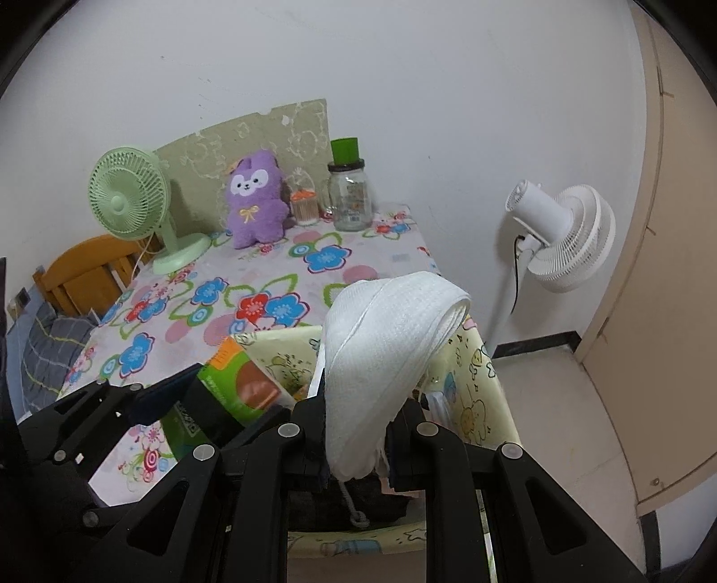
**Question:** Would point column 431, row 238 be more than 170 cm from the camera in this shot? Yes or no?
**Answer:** No

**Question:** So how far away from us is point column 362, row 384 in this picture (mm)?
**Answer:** 79

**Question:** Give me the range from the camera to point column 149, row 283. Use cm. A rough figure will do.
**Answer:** 51

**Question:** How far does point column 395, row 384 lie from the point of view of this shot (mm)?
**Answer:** 75

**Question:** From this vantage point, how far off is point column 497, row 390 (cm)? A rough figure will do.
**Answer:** 15

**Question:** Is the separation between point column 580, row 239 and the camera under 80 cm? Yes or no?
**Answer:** Yes

